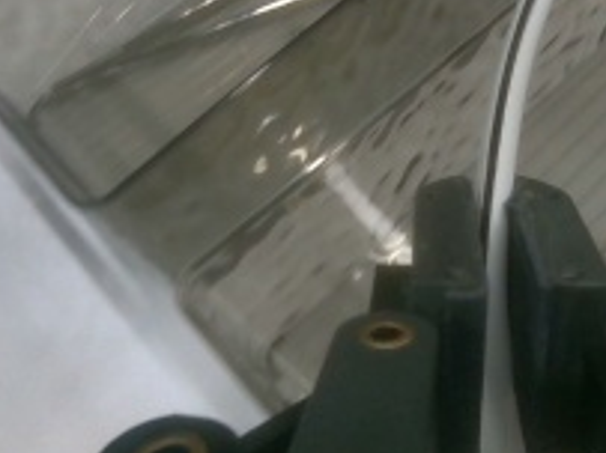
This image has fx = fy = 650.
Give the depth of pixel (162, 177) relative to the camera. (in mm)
That's 235 millimetres.

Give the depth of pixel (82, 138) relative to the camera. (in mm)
That's 350 millimetres.

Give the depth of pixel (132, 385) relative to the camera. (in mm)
That's 279 millimetres.

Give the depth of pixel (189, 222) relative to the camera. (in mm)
That's 262 millimetres.

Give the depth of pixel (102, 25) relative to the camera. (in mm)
That's 362 millimetres.

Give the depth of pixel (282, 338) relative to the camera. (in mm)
That's 269 millimetres.

